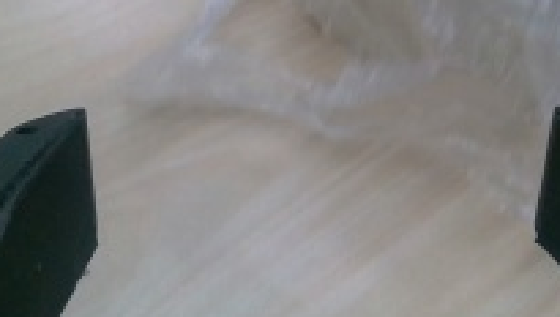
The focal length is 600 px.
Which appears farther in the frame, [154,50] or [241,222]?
[154,50]

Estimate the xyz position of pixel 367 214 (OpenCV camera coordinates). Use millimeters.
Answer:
(35, 22, 241)

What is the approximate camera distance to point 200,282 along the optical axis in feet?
0.715

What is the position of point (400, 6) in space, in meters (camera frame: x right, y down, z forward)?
(0.040, -0.050, 0.194)

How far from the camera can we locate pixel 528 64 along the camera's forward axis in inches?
7.50

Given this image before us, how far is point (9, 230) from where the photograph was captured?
70mm

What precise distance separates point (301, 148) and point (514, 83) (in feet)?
0.297

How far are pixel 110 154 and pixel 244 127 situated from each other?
5.7 centimetres

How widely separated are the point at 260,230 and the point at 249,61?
7.9 centimetres

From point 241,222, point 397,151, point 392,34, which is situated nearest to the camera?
point 392,34

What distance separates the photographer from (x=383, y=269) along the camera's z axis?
0.230m

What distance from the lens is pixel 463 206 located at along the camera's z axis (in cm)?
24.8

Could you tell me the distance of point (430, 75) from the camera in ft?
0.673

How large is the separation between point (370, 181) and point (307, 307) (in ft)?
0.196

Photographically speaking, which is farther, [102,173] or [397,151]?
[397,151]

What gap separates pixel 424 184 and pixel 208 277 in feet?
0.320

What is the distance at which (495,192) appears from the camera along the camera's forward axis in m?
0.249

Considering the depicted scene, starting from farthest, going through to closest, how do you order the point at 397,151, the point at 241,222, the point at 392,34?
the point at 397,151 > the point at 241,222 > the point at 392,34

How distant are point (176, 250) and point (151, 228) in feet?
0.043

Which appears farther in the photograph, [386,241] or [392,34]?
[386,241]

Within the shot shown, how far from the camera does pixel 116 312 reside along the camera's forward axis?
0.684ft

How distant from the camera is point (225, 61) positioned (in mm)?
261

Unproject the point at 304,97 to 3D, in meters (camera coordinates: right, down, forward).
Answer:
(0.010, -0.026, 0.248)
